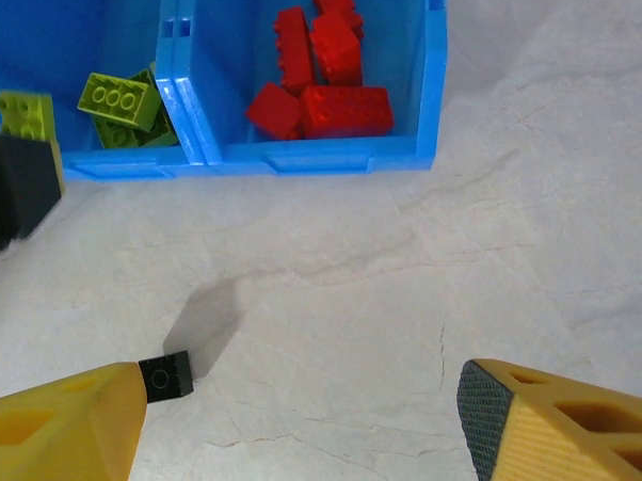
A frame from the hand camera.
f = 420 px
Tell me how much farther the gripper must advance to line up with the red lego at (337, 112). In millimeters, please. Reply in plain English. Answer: Along where the gripper points, the separation between its tips and the red lego at (337, 112) is 225 mm.
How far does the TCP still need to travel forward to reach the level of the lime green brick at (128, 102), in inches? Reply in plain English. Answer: In the pointing direction, the distance still to close between the jaws and the lime green brick at (128, 102) is 10.5 in.
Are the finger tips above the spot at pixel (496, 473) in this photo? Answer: Yes.
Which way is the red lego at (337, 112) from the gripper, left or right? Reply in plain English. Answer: To line up with the red lego at (337, 112), the gripper must shift right.
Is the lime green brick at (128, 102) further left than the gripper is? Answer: Yes
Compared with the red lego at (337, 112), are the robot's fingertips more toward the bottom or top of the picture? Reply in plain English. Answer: The robot's fingertips are nearer the bottom of the picture than the red lego at (337, 112).
